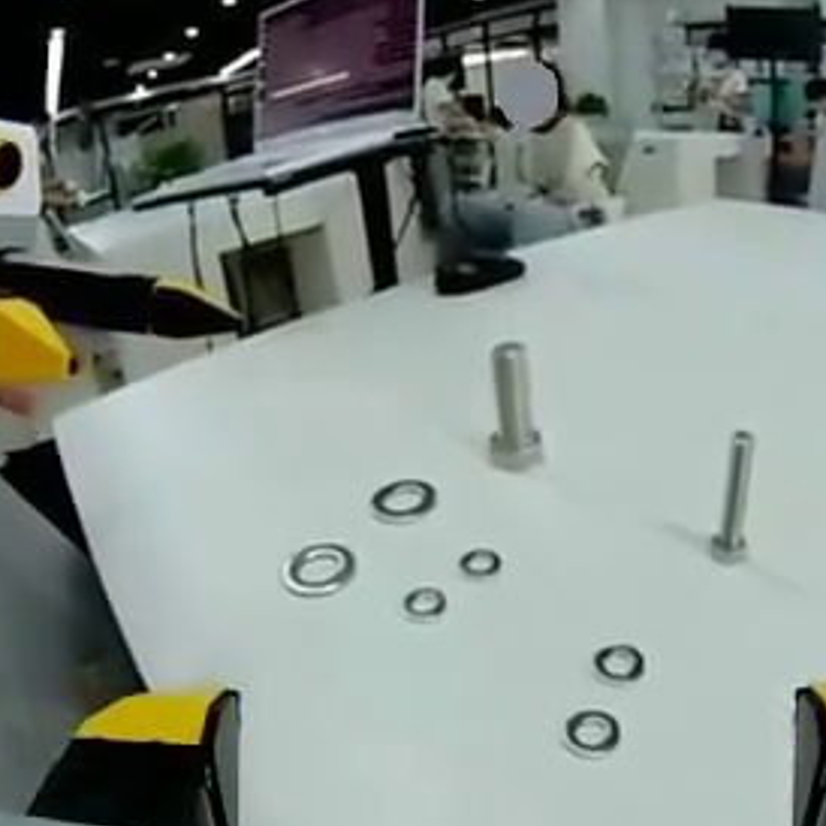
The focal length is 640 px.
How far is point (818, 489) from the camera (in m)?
0.302
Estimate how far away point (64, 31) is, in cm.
352.5
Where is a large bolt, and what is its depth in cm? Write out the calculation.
Position in the image: (517, 444)
Edges: (497, 347), (520, 469)
Span in the image = sqrt((520 - 497)**2 + (469 - 347)**2) = 124 px
True span ~ 6.9 cm
Distance = focal length * true span / span in the image = 640 * 6.9 / 124 = 35.6 cm
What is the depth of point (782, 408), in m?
0.384
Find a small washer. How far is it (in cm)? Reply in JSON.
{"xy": [321, 571], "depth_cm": 28.7}
